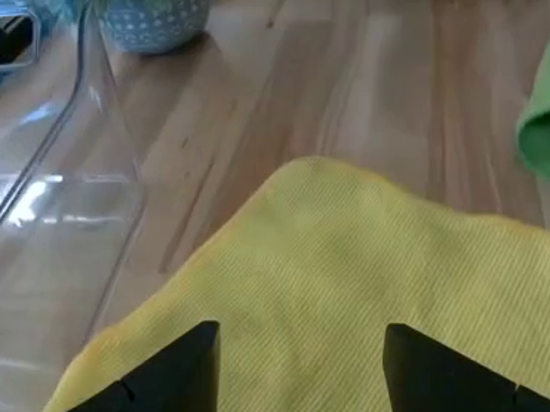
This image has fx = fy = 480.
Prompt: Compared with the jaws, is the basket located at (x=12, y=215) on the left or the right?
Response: left

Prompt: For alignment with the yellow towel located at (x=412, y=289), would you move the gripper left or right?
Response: right

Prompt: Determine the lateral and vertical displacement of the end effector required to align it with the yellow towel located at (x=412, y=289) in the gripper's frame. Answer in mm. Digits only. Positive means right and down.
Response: (50, 24)

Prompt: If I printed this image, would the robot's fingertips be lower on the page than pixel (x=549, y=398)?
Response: no

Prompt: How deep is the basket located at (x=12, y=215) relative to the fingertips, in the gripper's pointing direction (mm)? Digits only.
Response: 171

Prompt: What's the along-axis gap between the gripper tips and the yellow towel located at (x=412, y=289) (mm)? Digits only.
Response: 90

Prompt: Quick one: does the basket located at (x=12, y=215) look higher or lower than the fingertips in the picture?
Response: higher

